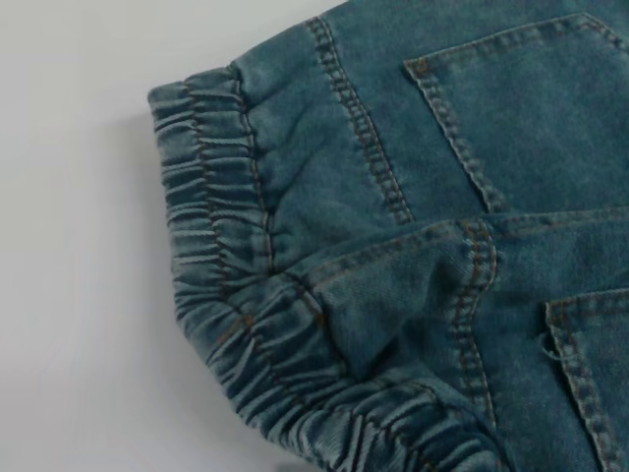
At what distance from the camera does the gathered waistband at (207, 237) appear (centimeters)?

Somewhere near 28.4 centimeters.

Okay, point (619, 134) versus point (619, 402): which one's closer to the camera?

Point (619, 402) is the nearer one.

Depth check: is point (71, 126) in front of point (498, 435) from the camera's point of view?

no

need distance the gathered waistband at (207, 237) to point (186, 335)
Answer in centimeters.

Close to 4.7 centimeters.

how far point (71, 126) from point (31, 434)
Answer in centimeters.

Close to 15.2 centimeters.

